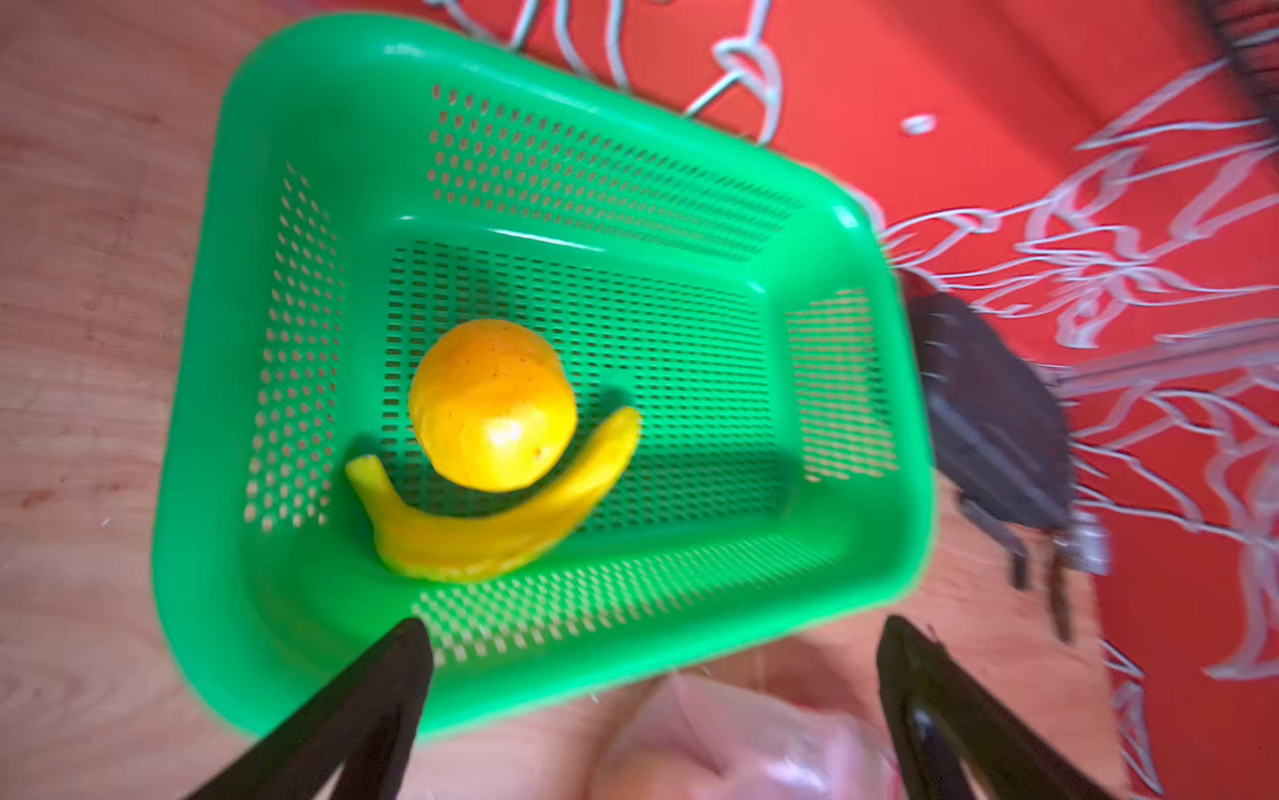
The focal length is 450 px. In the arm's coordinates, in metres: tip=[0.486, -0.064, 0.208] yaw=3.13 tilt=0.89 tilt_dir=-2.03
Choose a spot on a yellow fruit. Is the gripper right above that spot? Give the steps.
Yellow fruit: pixel (441, 548)
Spot straight below the gripper: (506, 588)
Error right in the picture ≈ -0.029 m
Error up in the picture ≈ 0.017 m
Picture right, in the arm's axes = (cos(yaw), sin(yaw)) = (cos(3.13), sin(3.13)) = (-1.000, 0.012)
Picture up, in the arm's axes = (-sin(yaw), cos(yaw)) = (-0.012, -1.000)
Move = error right × picture right + error up × picture up = -0.029 × (-1.000, 0.012) + 0.017 × (-0.012, -1.000) = (0.029, -0.017) m
Target = tip + move = (0.486, -0.064) + (0.029, -0.017) = (0.515, -0.081) m
Distance to move = √(0.029² + (-0.017)²) = 0.034 m
Lined up (within 0.02 m)? 0.034 ≥ 0.02, so no
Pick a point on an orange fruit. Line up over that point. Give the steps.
Orange fruit: pixel (490, 395)
Spot straight below the gripper: (506, 588)
Error right in the picture ≈ -0.021 m
Error up in the picture ≈ 0.075 m
Picture right, in the arm's axes = (cos(yaw), sin(yaw)) = (cos(3.13), sin(3.13)) = (-1.000, 0.012)
Picture up, in the arm's axes = (-sin(yaw), cos(yaw)) = (-0.012, -1.000)
Move = error right × picture right + error up × picture up = -0.021 × (-1.000, 0.012) + 0.075 × (-0.012, -1.000) = (0.020, -0.075) m
Target = tip + move = (0.486, -0.064) + (0.020, -0.075) = (0.506, -0.139) m
Distance to move = √(0.020² + (-0.075)²) = 0.078 m
Lined up to begin with (within 0.02 m)? 0.078 ≥ 0.02, so no
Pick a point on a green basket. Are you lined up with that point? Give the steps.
Green basket: pixel (437, 185)
Spot straight below the gripper: (506, 588)
Error right in the picture ≈ -0.055 m
Error up in the picture ≈ 0.202 m
Picture right, in the arm's axes = (cos(yaw), sin(yaw)) = (cos(3.13), sin(3.13)) = (-1.000, 0.012)
Picture up, in the arm's axes = (-sin(yaw), cos(yaw)) = (-0.012, -1.000)
Move = error right × picture right + error up × picture up = -0.055 × (-1.000, 0.012) + 0.202 × (-0.012, -1.000) = (0.053, -0.203) m
Target = tip + move = (0.486, -0.064) + (0.053, -0.203) = (0.539, -0.267) m
Distance to move = √(0.053² + (-0.203)²) = 0.210 m
Lined up (within 0.02 m)? 0.210 ≥ 0.02, so no
